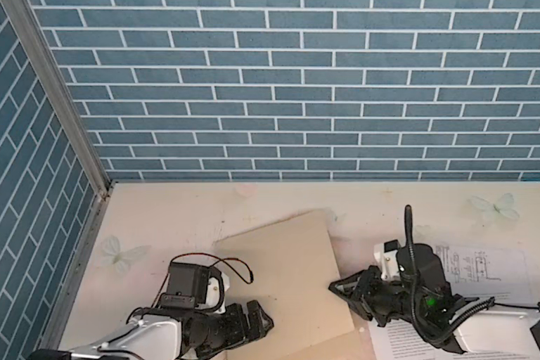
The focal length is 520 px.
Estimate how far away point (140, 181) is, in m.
1.288
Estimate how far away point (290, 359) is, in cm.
91.8
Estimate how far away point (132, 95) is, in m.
1.092
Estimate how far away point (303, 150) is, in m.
1.212
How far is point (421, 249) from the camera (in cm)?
79.2
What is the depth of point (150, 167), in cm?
125.5
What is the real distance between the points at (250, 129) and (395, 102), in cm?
32.6
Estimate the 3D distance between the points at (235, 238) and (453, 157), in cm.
54.6
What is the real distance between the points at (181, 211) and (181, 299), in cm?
48.0
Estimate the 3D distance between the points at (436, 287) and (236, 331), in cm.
33.2
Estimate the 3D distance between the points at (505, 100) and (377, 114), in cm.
27.2
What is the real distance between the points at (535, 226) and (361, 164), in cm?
42.4
